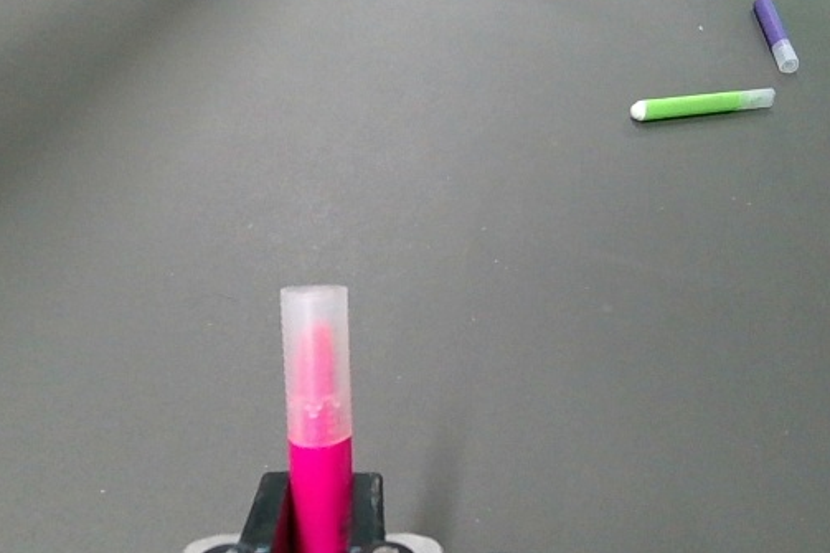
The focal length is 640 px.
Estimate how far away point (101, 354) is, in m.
0.337
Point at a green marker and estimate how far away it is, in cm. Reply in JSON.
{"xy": [758, 98], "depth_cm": 52.4}
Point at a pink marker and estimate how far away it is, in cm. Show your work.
Location: (314, 309)
Edges: (290, 488), (350, 486)
Apparent span = √((350 - 290)² + (488 - 486)²) = 60 px
Physical span ≈ 1.4 cm
Distance from the camera = focal length × physical span / apparent span = 640 × 1.4 / 60 = 14.9 cm
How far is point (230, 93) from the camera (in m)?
0.495
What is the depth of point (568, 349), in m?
0.359
